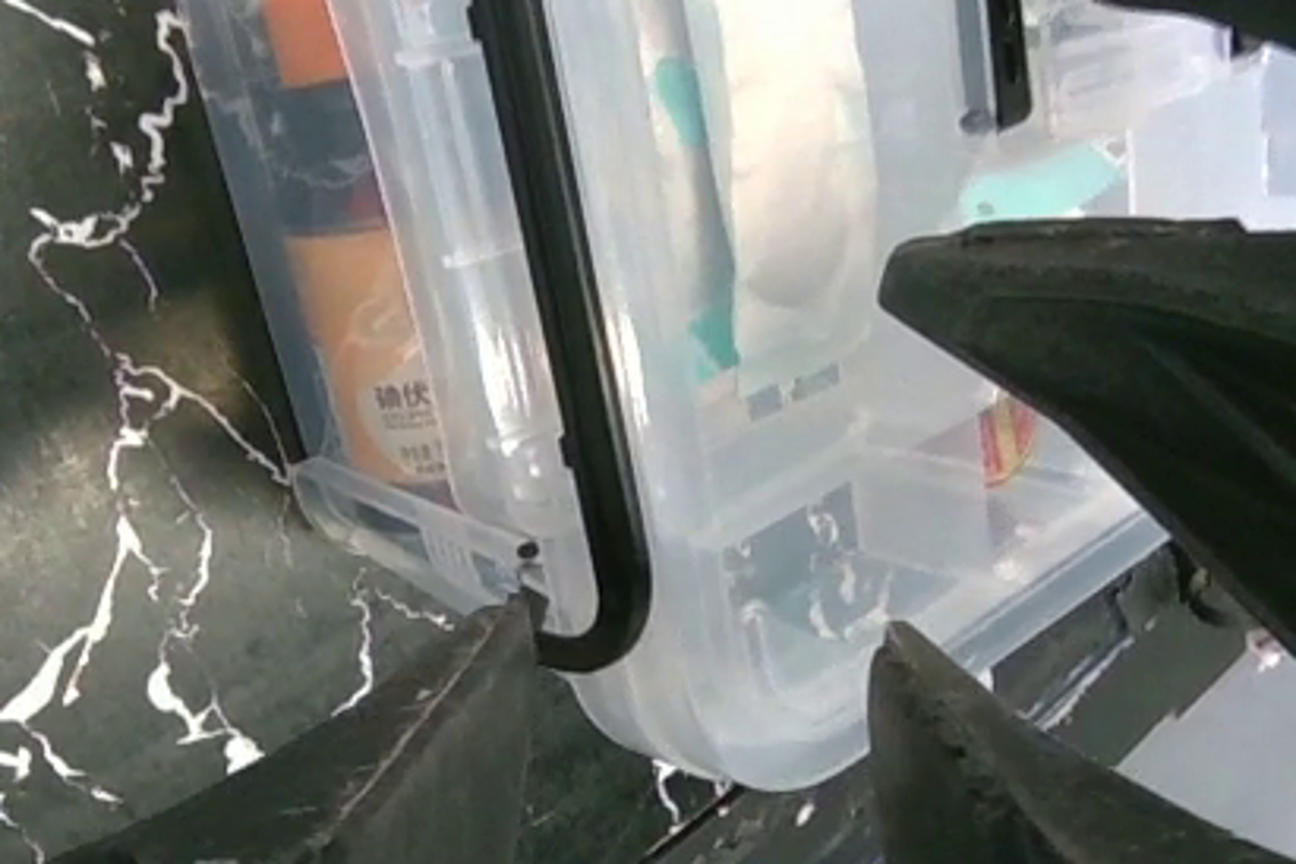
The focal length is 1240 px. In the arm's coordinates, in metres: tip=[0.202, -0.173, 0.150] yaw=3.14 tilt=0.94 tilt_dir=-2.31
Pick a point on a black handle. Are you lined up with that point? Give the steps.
Black handle: at (512, 23)
Going straight down, the gripper lands at: (666, 621)
Gap right in the image ≈ -0.019 m
Gap up in the image ≈ 0.069 m
Image right, in the arm's axes = (cos(yaw), sin(yaw)) = (cos(3.14), sin(3.14)) = (-1.000, 0.002)
Image up, in the arm's axes = (-sin(yaw), cos(yaw)) = (-0.002, -1.000)
Move = gap right × image right + gap up × image up = -0.019 × (-1.000, 0.002) + 0.069 × (-0.002, -1.000) = (0.019, -0.069) m
Target = tip + move = (0.202, -0.173) + (0.019, -0.069) = (0.221, -0.242) m
Length of the move = √(0.019² + (-0.069)²) = 0.072 m
Lined up (within 0.02 m)? 0.072 ≥ 0.02, so no
